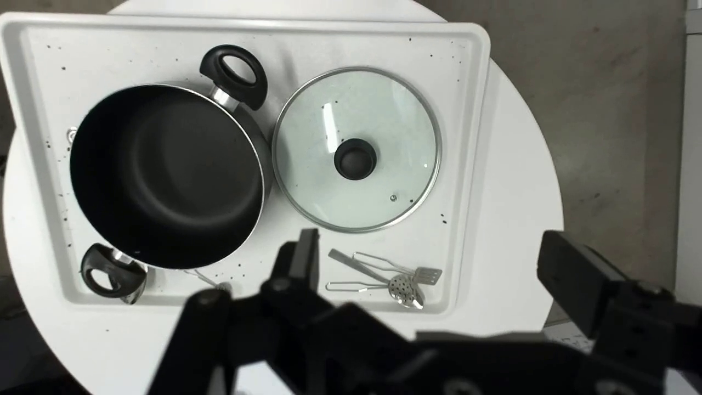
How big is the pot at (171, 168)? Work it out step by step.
Real span ~ 25.6 cm
Endpoints: (80, 205), (263, 136)
Apparent span = sqrt((263 - 80)**2 + (205 - 136)**2) = 196 px
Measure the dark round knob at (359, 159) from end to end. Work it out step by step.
Real span ~ 5.9 cm
Endpoints: (334, 159), (376, 159)
Apparent span = 376 - 334 = 42 px
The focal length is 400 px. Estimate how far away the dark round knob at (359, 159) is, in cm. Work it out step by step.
Depth = focal length * real span / apparent span = 400 * 5.9 / 42 = 56.2 cm
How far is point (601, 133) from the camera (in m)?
1.305
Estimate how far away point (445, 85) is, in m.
0.555
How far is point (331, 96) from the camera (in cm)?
57.2
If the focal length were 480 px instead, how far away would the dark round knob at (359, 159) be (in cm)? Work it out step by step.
Depth = focal length * real span / apparent span = 480 * 5.9 / 42 = 67.4 cm
